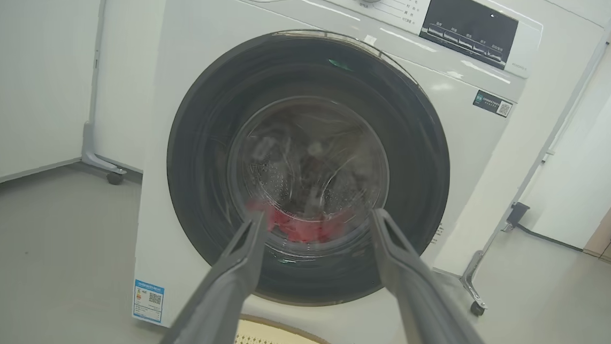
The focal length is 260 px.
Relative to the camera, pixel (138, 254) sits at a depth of 539 millimetres.
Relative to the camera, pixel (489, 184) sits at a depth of 1061 millimetres.
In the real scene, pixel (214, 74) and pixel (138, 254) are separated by 404 millimetres, point to point.
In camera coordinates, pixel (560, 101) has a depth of 959 millimetres.
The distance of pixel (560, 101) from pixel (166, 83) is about 1334 millimetres.
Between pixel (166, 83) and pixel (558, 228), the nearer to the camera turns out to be pixel (166, 83).
